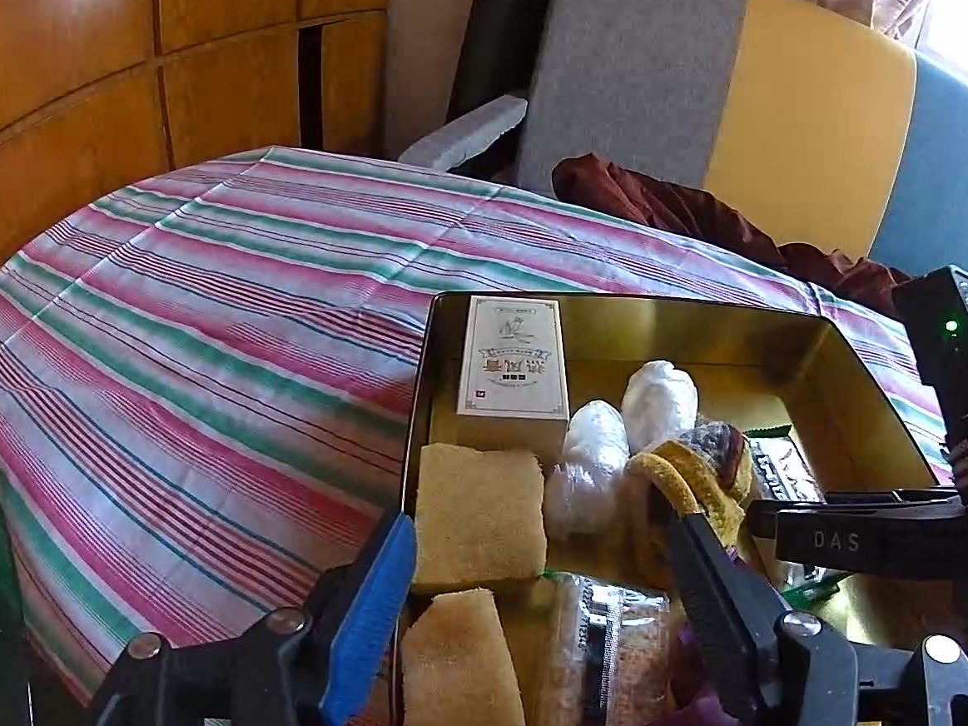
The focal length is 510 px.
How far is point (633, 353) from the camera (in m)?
0.338
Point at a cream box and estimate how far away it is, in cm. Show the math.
Position in the image: (512, 365)
Edge pixels: (461, 371), (566, 383)
Size in pixels = sqrt((566 - 461)^2 + (383 - 371)^2) = 106 px
True size: about 5.1 cm
Distance = focal length * true size / size in pixels = 510 * 5.1 / 106 = 24.5 cm
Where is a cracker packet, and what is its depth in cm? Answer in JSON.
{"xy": [603, 685], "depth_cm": 16.1}
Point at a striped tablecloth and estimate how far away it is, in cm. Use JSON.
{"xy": [194, 318], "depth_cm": 32.5}
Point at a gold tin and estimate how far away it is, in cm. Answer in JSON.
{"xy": [861, 376], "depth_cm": 28.8}
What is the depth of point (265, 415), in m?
0.273
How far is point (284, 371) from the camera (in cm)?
30.1
